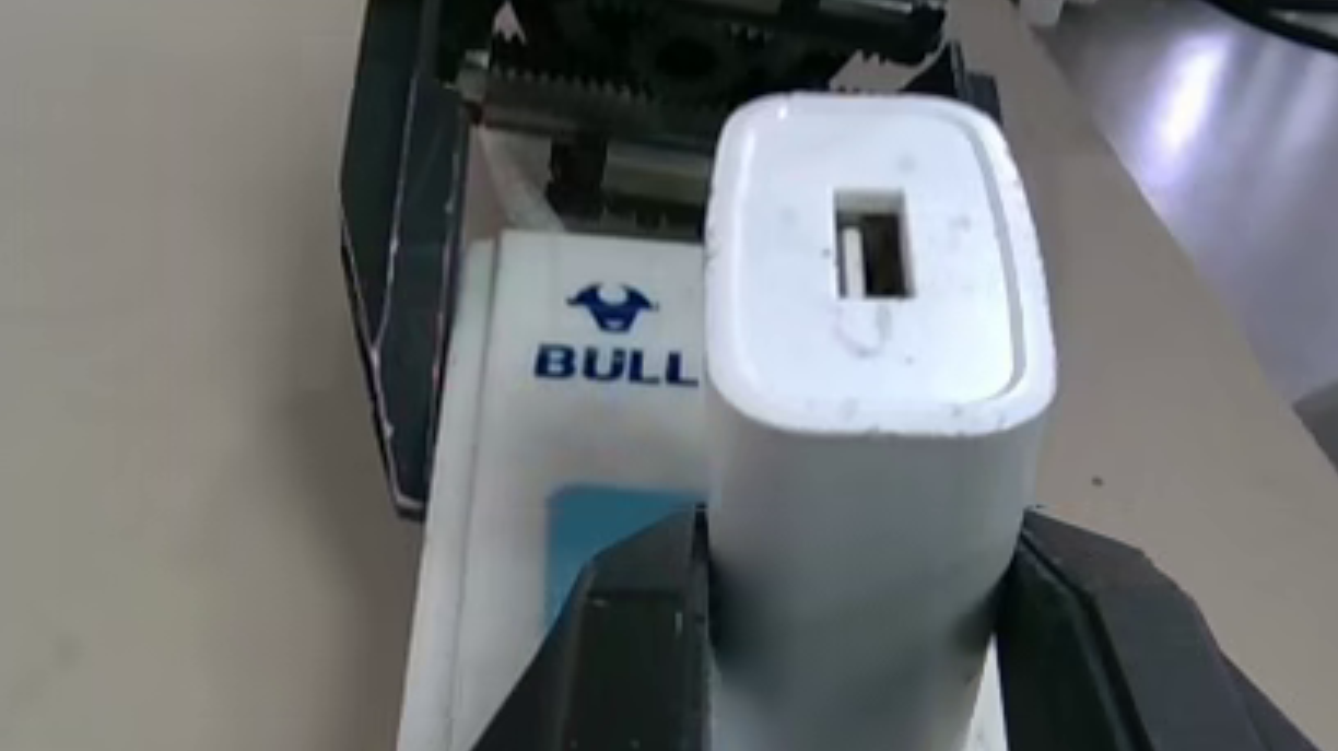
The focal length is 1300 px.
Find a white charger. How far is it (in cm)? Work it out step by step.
Pixel: (877, 306)
Edge pixels: (709, 449), (1037, 449)
Span in the image = 1037 - 709 = 328 px
Real span: about 2.1 cm
Depth = focal length * real span / span in the image = 1300 * 2.1 / 328 = 8.3 cm
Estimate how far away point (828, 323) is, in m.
0.087
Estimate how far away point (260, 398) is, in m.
0.168
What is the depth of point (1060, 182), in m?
0.216
